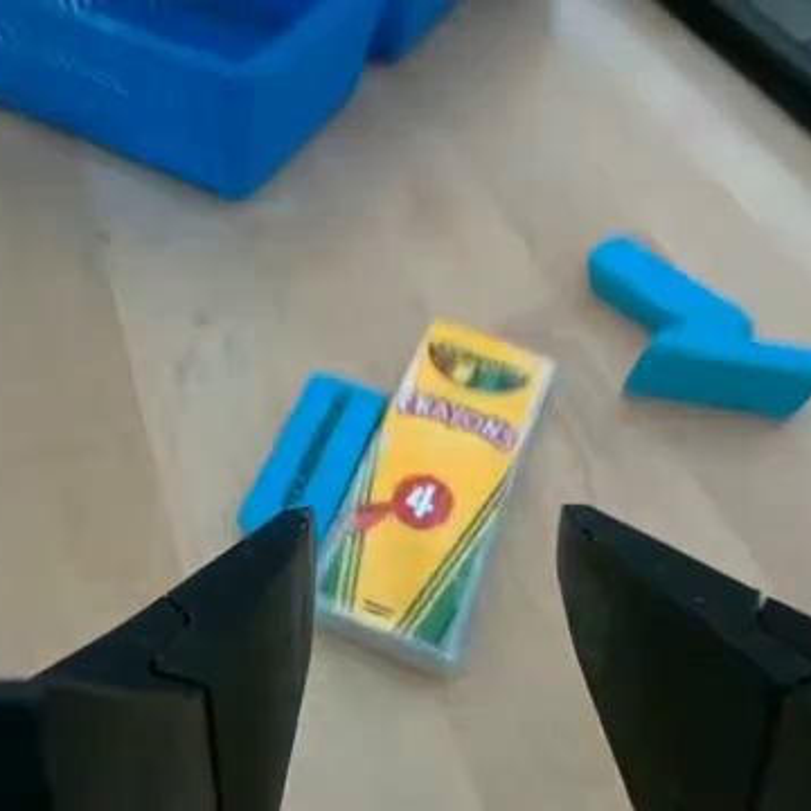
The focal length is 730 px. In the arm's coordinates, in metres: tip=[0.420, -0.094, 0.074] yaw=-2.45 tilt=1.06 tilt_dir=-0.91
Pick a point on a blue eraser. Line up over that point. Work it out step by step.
Blue eraser: pixel (334, 417)
Spot straight below the gripper: (396, 691)
Offset right in the image ≈ -0.016 m
Offset up in the image ≈ 0.067 m
Image right, in the arm's axes = (cos(yaw), sin(yaw)) = (cos(-2.45), sin(-2.45)) = (-0.770, -0.638)
Image up, in the arm's axes = (-sin(yaw), cos(yaw)) = (0.638, -0.770)
Move = offset right · image right + offset up · image up = -0.016 · (-0.770, -0.638) + 0.067 · (0.638, -0.770) = (0.055, -0.041) m
Goal = tip + move = (0.420, -0.094) + (0.055, -0.041) = (0.475, -0.135) m
Distance to move = √(0.055² + (-0.041)²) = 0.069 m
Lined up before moving (within 0.02 m)? 0.069 ≥ 0.02, so no
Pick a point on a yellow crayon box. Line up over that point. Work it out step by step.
Yellow crayon box: pixel (411, 539)
Spot straight below the gripper: (396, 691)
Offset right in the image ≈ 0.002 m
Offset up in the image ≈ 0.029 m
Image right, in the arm's axes = (cos(yaw), sin(yaw)) = (cos(-2.45), sin(-2.45)) = (-0.770, -0.638)
Image up, in the arm's axes = (-sin(yaw), cos(yaw)) = (0.638, -0.770)
Move = offset right · image right + offset up · image up = 0.002 · (-0.770, -0.638) + 0.029 · (0.638, -0.770) = (0.017, -0.024) m
Goal = tip + move = (0.420, -0.094) + (0.017, -0.024) = (0.437, -0.118) m
Distance to move = √(0.017² + (-0.024)²) = 0.029 m
Lined up before moving (within 0.02 m)? 0.029 ≥ 0.02, so no
